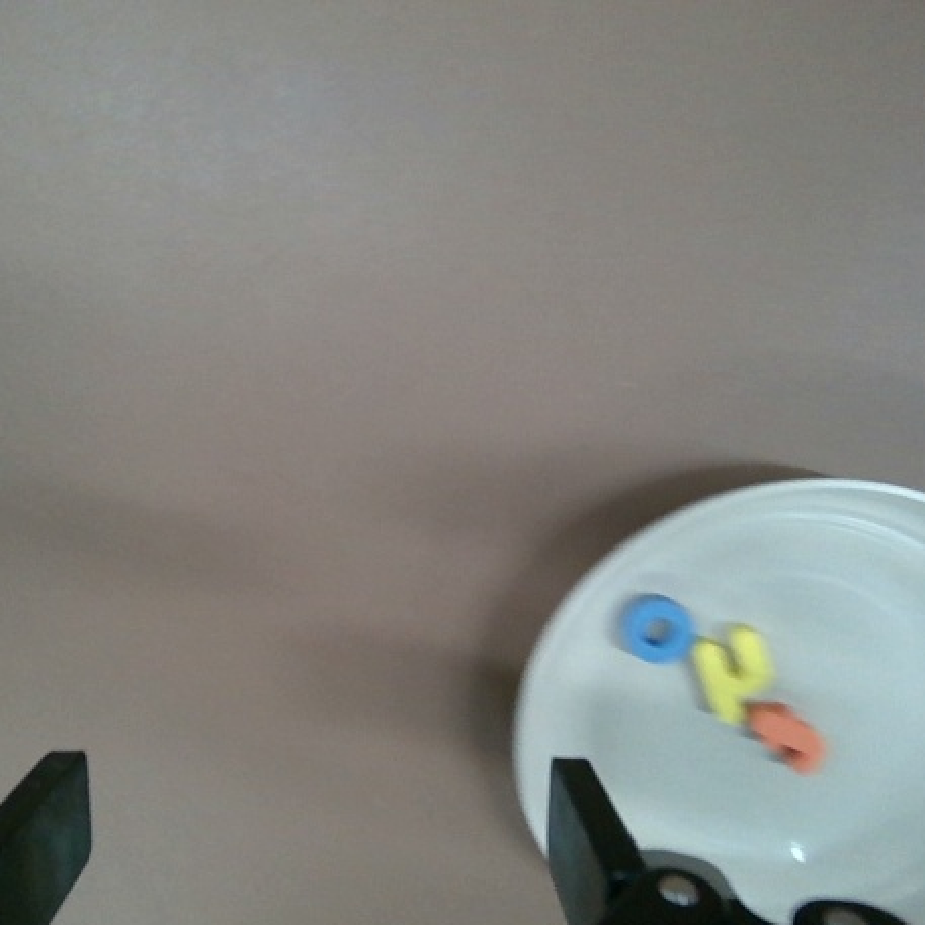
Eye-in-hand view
To line the hand up with the plate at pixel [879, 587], how far left or right, and how far up or down?
1: 19.2 centimeters to the right / 1.1 centimeters up
2: 19.2 centimeters to the left / 1.1 centimeters up
1: 19.2 centimeters to the right / 1.1 centimeters up
Quick one: depth of the plate?
1: 6.5 centimeters
2: 3.2 centimeters
3: 13.5 centimeters
4: 27.8 centimeters
4: 27.8 centimeters
